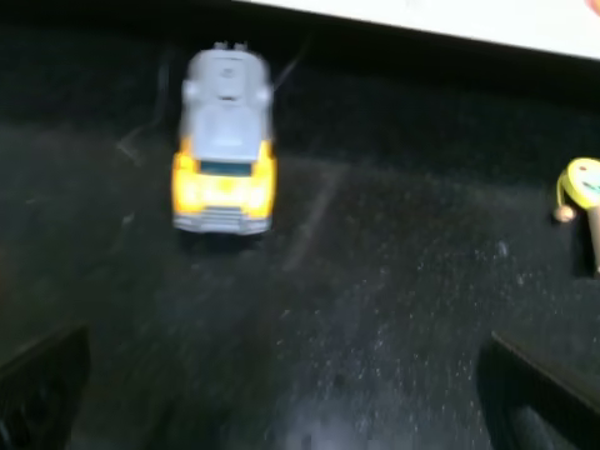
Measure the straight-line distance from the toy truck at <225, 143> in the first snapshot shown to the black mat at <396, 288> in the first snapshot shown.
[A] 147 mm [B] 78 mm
A
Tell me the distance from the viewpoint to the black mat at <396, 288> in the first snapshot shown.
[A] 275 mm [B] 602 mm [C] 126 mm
A
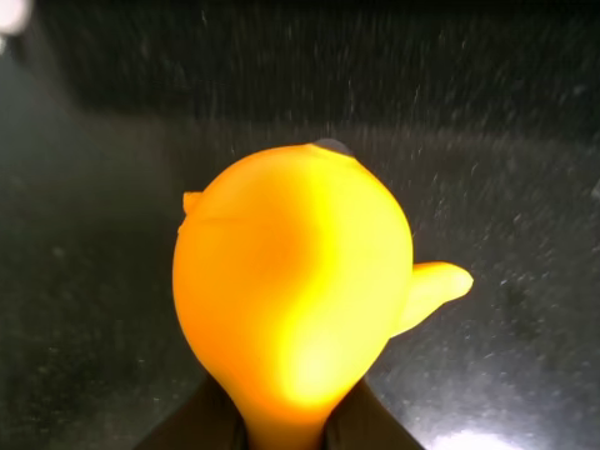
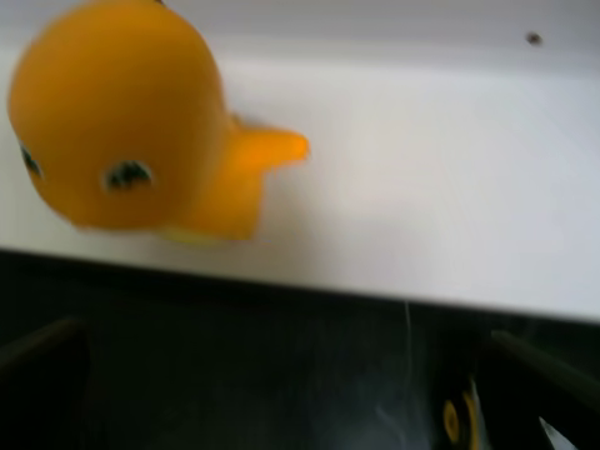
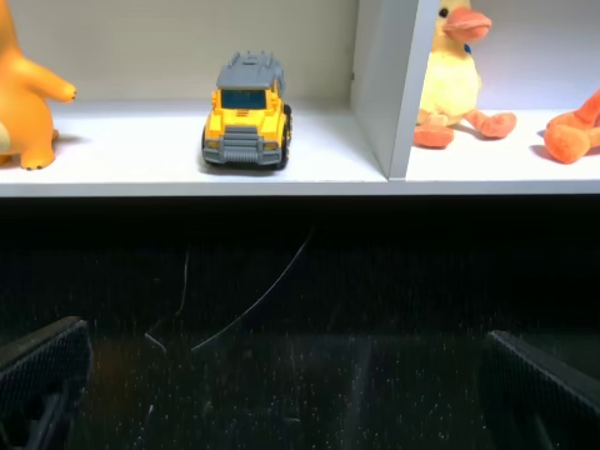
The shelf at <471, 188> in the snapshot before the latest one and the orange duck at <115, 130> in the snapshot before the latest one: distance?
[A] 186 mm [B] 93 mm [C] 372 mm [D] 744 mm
A
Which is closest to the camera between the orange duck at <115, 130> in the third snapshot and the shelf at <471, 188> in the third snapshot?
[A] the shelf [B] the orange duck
B
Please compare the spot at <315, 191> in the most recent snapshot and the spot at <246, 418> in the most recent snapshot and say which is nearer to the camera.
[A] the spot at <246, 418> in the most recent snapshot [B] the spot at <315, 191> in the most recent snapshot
A
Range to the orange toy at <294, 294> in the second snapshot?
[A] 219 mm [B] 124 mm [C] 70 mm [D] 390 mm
C
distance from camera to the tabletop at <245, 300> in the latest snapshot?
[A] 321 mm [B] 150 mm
A
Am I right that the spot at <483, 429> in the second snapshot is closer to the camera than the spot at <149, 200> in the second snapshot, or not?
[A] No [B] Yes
B
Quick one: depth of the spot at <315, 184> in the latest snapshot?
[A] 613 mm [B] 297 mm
B
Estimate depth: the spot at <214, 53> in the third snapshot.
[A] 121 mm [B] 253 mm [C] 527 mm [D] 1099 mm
B
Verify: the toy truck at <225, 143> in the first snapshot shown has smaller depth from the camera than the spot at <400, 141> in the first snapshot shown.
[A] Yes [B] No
A
